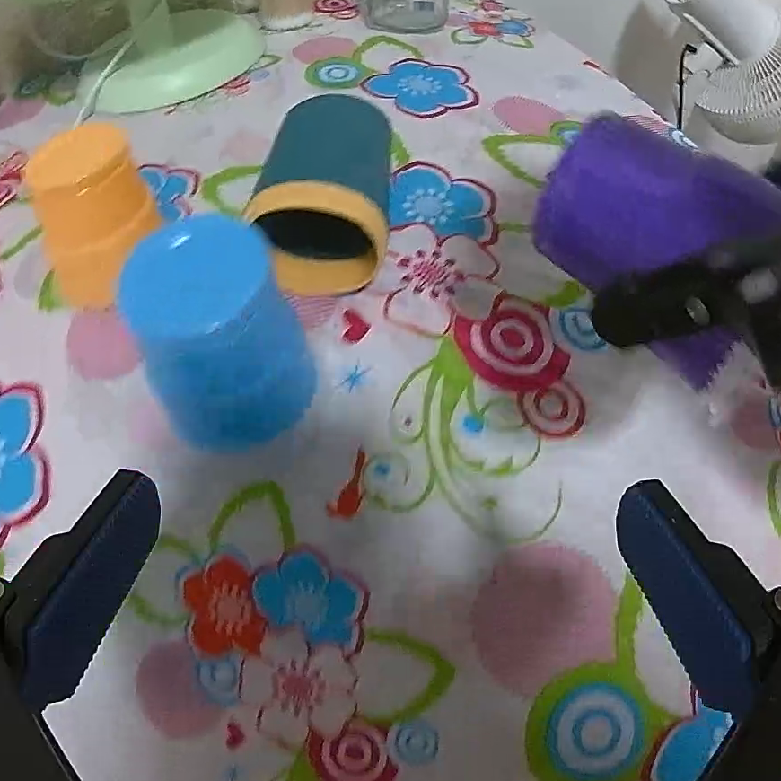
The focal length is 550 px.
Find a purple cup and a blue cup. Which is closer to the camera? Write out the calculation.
Purple cup: at (637, 221), depth ≈ 13.4 cm
Blue cup: at (217, 337), depth ≈ 16.2 cm
Compare the depths: 13.4 < 16.2
Closer to the camera: purple cup
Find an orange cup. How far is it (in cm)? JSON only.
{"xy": [91, 211], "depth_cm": 21.6}
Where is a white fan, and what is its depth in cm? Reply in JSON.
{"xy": [764, 48], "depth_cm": 53.6}
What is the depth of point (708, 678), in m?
0.063
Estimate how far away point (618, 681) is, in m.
0.156
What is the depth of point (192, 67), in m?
0.392
